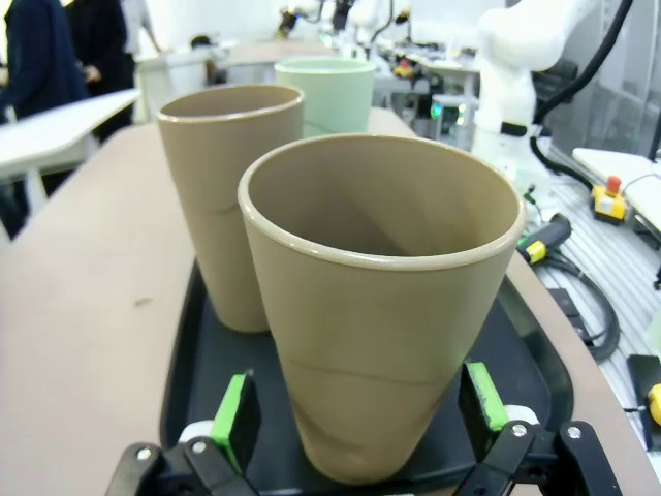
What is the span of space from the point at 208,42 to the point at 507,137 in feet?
9.064

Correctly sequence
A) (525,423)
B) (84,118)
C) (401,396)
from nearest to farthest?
(525,423), (401,396), (84,118)

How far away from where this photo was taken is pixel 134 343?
0.255m

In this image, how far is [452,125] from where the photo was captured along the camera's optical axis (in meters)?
2.961

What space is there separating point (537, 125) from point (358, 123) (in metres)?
0.508

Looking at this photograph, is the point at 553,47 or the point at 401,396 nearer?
the point at 401,396

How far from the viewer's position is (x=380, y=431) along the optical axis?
12.8 cm

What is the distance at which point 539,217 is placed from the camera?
2.100 ft

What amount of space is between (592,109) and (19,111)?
159.01 inches

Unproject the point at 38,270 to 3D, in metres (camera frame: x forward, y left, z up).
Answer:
(0.324, 0.315, -0.017)

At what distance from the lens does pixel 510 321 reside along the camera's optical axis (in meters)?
0.272

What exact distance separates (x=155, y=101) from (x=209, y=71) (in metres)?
1.226

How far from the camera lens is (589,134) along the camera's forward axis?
9.025ft

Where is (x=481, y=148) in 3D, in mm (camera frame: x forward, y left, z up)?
(668, -294, 204)

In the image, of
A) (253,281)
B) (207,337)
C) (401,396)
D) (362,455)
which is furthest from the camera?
(207,337)

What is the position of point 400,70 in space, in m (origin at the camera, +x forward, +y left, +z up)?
(1.917, -0.398, 1.023)

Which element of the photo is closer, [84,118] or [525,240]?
[525,240]

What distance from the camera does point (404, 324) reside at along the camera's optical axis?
89 millimetres

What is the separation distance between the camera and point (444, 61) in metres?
1.915

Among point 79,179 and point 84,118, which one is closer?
point 79,179

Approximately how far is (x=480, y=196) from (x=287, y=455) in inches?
6.61

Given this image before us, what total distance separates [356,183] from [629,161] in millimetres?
1102

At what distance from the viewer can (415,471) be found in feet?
0.599
